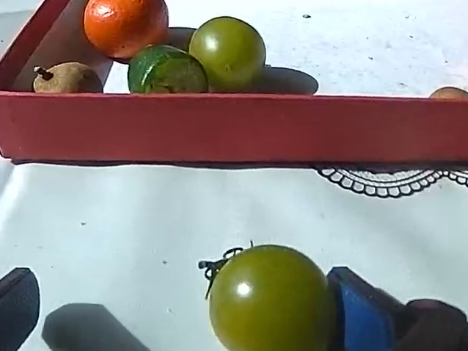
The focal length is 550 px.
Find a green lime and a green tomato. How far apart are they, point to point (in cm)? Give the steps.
Green lime: at (161, 67), depth ≈ 22.1 cm
Green tomato: at (231, 51), depth ≈ 23.3 cm
Gap across the image ≈ 3.1 cm
Depth gap = 23.3 − 22.1 = 1.2 cm
Distance = √(gap across the image² + depth gap²) = √(3.1² + 1.2²) = 3.3 cm
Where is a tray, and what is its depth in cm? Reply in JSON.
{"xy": [365, 24], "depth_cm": 30.4}
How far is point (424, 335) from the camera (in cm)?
8.5
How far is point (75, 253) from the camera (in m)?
0.183
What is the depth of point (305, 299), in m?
0.129
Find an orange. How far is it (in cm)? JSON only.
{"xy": [125, 17], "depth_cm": 26.8}
